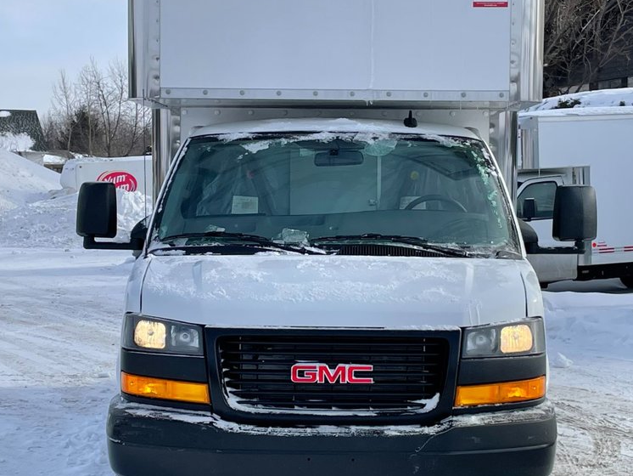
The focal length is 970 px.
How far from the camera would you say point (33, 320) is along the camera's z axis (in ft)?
41.6

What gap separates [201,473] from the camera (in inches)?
161

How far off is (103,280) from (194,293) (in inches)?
561

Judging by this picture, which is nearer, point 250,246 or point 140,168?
point 250,246

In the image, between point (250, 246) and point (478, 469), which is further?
point (250, 246)

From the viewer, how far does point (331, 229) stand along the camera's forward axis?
508 cm

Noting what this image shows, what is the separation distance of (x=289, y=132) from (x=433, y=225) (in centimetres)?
110

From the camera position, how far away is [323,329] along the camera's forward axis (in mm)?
4079

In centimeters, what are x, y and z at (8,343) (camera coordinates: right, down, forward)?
(-342, 118, 1074)

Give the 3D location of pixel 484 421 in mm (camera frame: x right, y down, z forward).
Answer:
(714, 776, 4102)

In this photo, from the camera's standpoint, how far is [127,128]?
64.6 m

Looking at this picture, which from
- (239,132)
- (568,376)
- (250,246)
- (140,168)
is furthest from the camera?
(140,168)

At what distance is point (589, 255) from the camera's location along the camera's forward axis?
48.4ft

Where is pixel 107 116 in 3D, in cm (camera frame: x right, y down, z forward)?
(-1368, -796, 6308)

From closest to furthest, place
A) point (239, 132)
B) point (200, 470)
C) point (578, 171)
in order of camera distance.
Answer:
point (200, 470) → point (239, 132) → point (578, 171)

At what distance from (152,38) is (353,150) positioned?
4.66 ft

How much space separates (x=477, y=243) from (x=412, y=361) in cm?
111

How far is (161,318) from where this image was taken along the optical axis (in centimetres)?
422

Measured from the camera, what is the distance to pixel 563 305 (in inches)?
495

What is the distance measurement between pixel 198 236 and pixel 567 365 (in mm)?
5162

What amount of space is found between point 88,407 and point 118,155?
193 feet

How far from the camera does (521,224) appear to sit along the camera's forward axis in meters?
6.55

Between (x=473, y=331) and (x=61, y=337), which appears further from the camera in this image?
(x=61, y=337)
